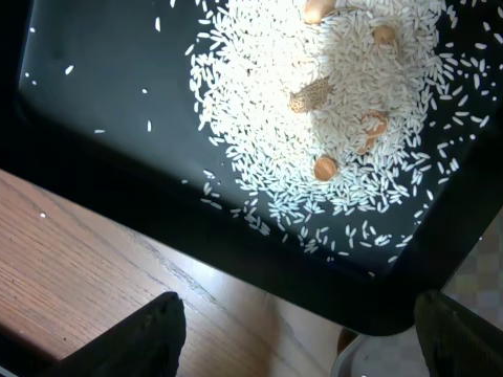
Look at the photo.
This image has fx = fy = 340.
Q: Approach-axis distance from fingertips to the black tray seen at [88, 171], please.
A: The remaining forward travel before the fingers are even with the black tray seen at [88, 171] is 10.8 cm.
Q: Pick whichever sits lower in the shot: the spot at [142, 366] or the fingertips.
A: The spot at [142, 366] is lower in the shot.
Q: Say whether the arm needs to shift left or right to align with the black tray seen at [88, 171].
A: Relative to the gripper, the black tray seen at [88, 171] is on the left.
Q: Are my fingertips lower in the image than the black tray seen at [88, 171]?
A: Yes.
